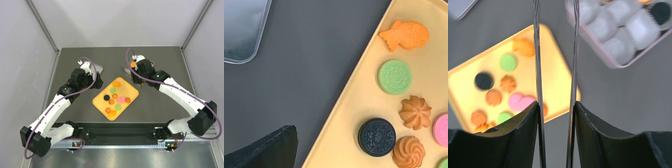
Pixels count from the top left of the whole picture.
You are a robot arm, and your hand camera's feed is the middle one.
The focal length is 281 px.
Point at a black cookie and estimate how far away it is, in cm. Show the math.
Position in the image: (376, 136)
Opposite edges: (376, 117), (376, 156)
Apparent size = 156 - 117 = 39 px
True size: about 4.5 cm
Depth = focal length * true size / apparent size = 281 * 4.5 / 39 = 32.4 cm
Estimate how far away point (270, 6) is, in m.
0.318
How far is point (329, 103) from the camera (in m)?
0.330
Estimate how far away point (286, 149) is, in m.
0.133
